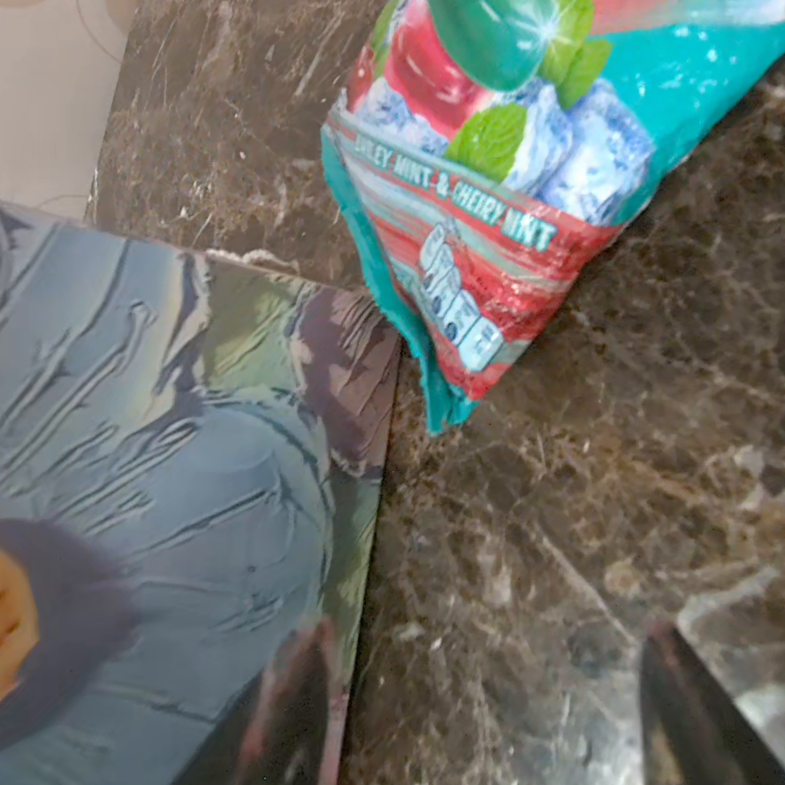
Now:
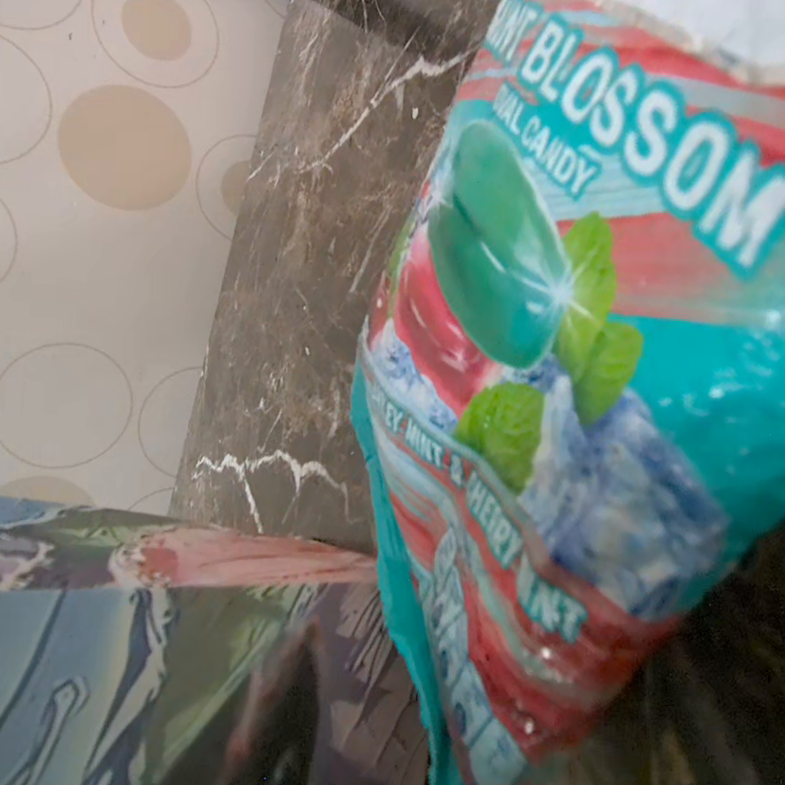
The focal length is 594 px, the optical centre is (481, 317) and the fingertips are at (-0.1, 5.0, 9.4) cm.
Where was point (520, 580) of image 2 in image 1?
[505, 225]
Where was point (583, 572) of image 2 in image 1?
[557, 202]
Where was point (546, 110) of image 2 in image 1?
out of view
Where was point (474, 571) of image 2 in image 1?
[463, 238]
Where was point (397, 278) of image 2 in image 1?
[387, 43]
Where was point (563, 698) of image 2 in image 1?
[534, 290]
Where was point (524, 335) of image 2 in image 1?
[514, 66]
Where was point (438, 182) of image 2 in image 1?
out of view
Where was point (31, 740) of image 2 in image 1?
[120, 334]
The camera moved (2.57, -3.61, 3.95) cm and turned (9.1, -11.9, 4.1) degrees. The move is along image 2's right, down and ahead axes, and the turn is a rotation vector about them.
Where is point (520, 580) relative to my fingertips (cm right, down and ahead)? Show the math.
In image 1: (505, 225)
Lens distortion: small, but non-square pixels can throw off triangulation
Depth ≈ 8.9 cm
Right of the camera ≈ 0.6 cm
Down from the camera ≈ 3.7 cm
From the fingertips = (right, down, depth) − fingertips = (0.6, 3.7, 8.9) − (-0.1, 5.0, 9.4) = (0.7, -1.3, -0.5) cm
Between the fingers? maybe
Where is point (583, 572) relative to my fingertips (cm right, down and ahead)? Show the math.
In image 1: (557, 202)
Lens distortion: small, but non-square pixels can throw off triangulation
Depth ≈ 7.9 cm
Right of the camera ≈ 1.4 cm
Down from the camera ≈ 3.2 cm
From the fingertips = (right, down, depth) − fingertips = (1.4, 3.2, 7.9) − (-0.1, 5.0, 9.4) = (1.5, -1.8, -1.5) cm
Between the fingers? no
